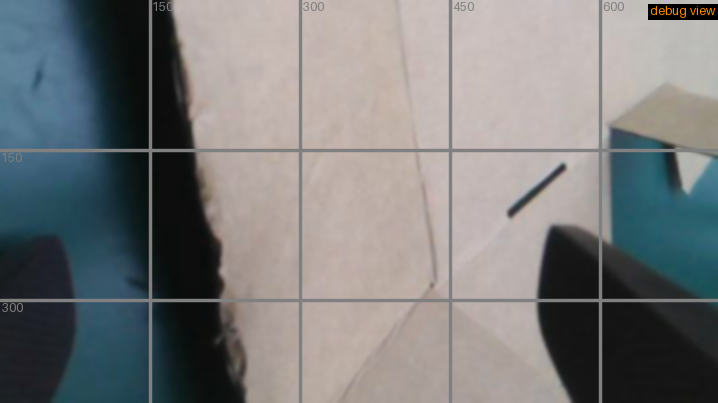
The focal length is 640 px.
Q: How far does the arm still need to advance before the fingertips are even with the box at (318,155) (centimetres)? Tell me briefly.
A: Estimated 6.0 centimeters.
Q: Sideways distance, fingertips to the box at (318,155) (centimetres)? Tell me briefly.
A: 0.5 centimeters right, roughly.
